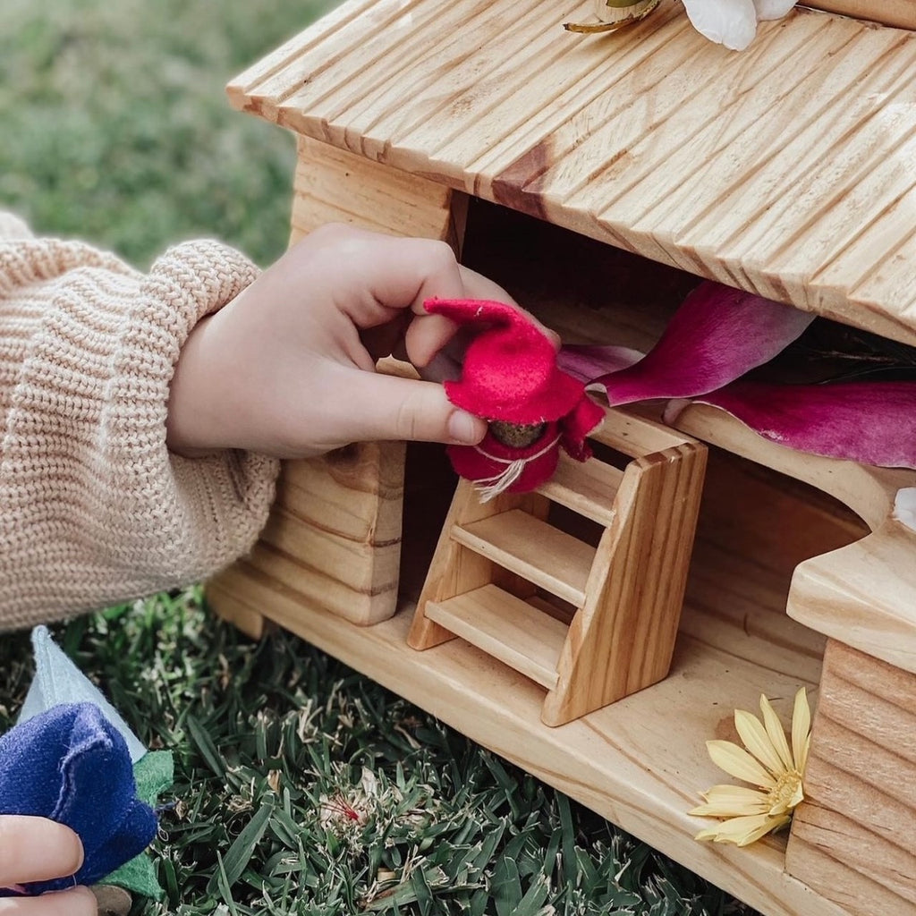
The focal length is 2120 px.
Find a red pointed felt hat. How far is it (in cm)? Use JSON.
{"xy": [507, 367], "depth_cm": 53.2}
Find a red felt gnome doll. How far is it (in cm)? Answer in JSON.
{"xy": [513, 401], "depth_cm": 53.0}
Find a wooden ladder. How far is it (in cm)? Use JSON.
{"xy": [572, 571], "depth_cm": 57.1}
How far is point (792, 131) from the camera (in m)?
0.52
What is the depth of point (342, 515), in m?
0.62
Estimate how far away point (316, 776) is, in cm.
59.7
